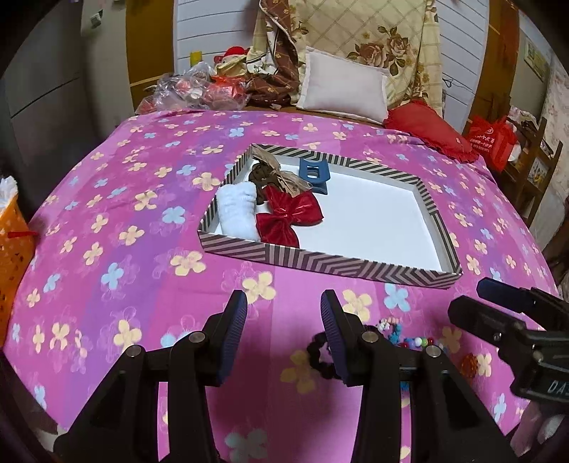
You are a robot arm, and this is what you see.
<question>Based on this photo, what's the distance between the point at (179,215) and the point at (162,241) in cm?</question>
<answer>5.1cm</answer>
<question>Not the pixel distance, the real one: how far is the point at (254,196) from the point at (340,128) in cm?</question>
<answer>43.4cm</answer>
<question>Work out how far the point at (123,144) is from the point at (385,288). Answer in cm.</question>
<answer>68.7cm</answer>
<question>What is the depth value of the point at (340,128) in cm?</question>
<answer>54.6cm</answer>
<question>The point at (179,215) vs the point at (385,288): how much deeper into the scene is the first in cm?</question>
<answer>5.5cm</answer>
